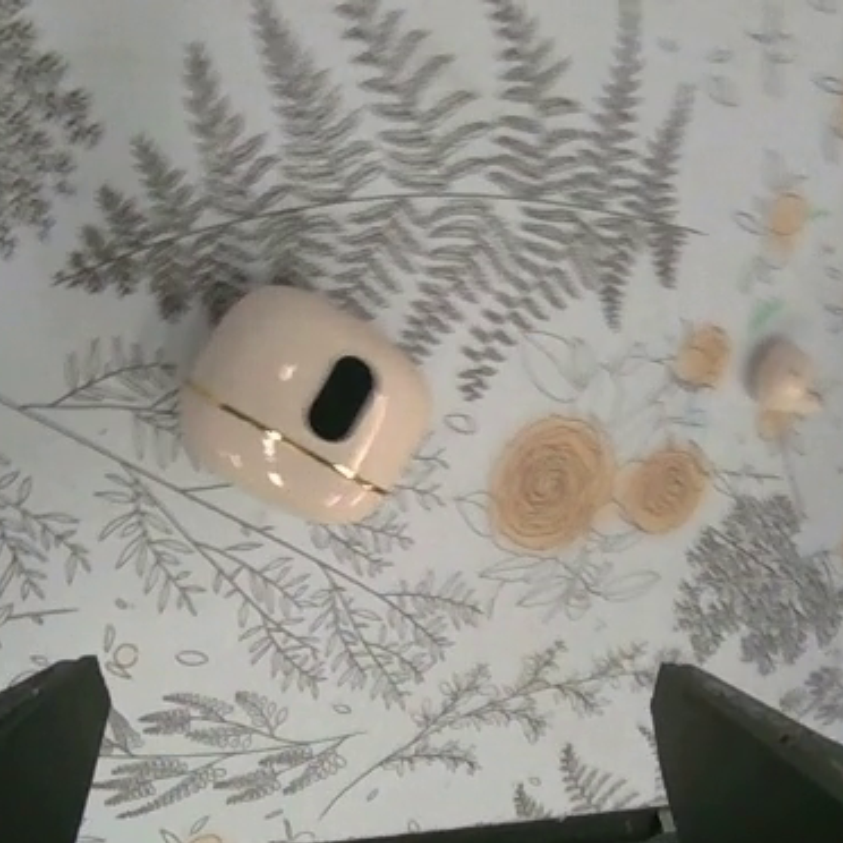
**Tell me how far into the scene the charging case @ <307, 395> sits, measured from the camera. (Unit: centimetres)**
~20.4 cm.

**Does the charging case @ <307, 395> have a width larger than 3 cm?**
Yep.

